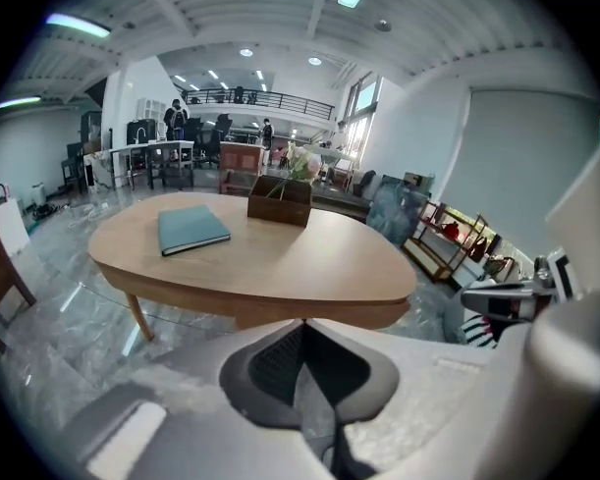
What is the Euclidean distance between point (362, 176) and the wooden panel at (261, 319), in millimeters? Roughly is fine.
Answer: 3157 millimetres
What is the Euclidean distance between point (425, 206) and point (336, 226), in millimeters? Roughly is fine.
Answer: 1726 millimetres
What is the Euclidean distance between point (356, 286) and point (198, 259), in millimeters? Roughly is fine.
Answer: 312 millimetres
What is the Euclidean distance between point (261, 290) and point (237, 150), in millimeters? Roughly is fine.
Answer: 2194 millimetres
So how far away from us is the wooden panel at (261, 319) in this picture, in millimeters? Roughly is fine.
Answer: 239 millimetres
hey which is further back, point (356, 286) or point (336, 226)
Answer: point (336, 226)
